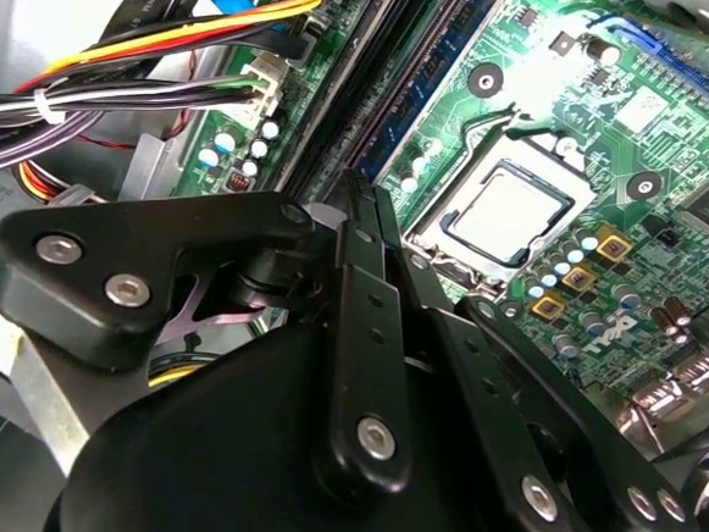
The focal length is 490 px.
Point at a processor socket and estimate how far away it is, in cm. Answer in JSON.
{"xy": [518, 195], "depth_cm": 18.4}
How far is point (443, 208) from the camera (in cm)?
19.0
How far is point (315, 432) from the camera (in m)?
0.069
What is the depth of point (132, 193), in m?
0.213
